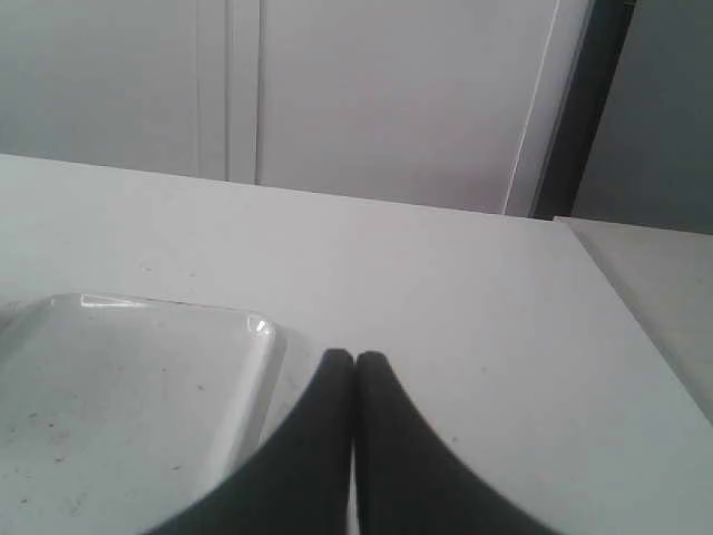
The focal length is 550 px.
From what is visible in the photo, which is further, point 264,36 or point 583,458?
point 264,36

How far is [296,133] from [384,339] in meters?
0.496

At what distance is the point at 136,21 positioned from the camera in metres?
0.828

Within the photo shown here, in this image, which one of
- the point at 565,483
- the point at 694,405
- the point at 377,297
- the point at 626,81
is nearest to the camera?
the point at 565,483

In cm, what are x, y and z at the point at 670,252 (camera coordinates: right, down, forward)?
(38.6, 1.2, 68.0)

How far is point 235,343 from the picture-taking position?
448mm

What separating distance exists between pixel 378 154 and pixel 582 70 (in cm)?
31.5

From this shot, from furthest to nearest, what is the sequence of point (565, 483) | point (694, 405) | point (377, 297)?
1. point (377, 297)
2. point (694, 405)
3. point (565, 483)

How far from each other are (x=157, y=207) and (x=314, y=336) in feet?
1.085

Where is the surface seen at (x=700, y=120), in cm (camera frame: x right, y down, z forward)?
(50.3, -17.7, 80.8)

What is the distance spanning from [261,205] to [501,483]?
1.563 feet

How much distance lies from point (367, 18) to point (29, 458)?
68.4 cm

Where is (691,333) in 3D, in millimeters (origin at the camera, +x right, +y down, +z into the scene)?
(308, 84, 508)

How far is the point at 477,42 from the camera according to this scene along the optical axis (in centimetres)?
80.6

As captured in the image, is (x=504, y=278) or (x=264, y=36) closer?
(x=504, y=278)

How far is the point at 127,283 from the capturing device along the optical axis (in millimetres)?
523

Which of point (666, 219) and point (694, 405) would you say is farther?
point (666, 219)

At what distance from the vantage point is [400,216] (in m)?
0.714

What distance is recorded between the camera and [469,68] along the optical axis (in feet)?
2.687

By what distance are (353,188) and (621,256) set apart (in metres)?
0.418

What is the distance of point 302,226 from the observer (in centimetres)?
66.6

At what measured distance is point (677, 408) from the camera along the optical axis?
0.406 m

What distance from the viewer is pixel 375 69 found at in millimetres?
830
